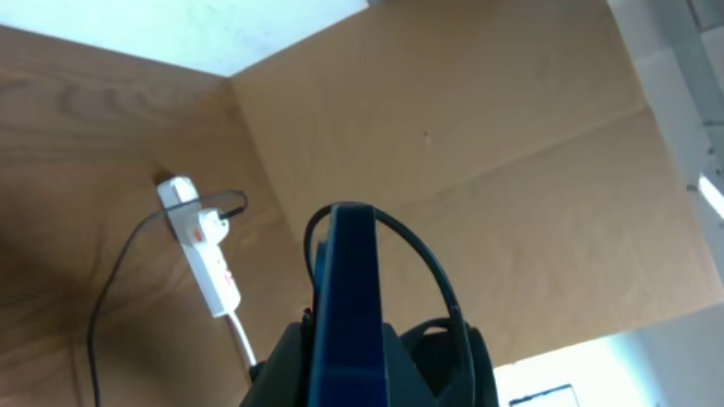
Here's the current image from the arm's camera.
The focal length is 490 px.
Prompt: Determine whether the point at (409,143) is located at a distance greater than 2000mm from the camera. Return a boolean.
Response: false

Prompt: Need to know the nearer one: the brown cardboard wall at (490,162) or the point at (723,244).
Response: brown cardboard wall at (490,162)

Prompt: Which is nearer to the camera, would you say: the point at (491,80) or the point at (48,15)?
Response: point at (48,15)

Prompt: Next: the point at (242,105) or the point at (640,347), which is closer to the camera?
Response: point at (242,105)

